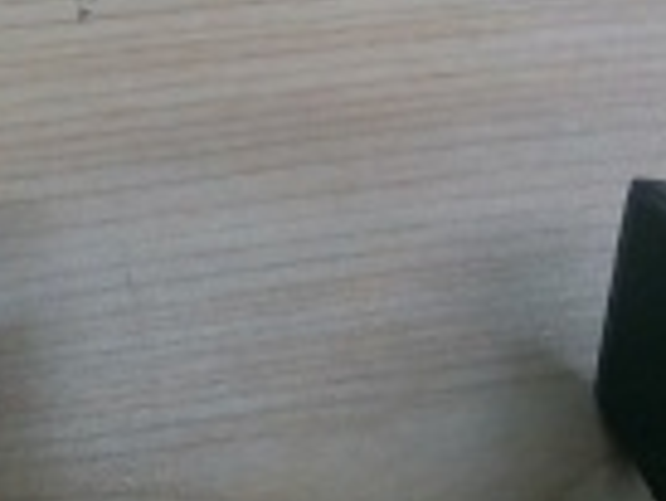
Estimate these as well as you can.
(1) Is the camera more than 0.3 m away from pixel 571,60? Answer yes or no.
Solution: No.
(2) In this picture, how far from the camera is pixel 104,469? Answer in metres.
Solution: Approximately 0.100 m.
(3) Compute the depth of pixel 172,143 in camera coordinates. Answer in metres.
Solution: Approximately 0.118 m.
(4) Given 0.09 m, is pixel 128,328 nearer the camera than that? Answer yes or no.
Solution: No.
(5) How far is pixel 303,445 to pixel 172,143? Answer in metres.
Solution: Approximately 0.037 m.
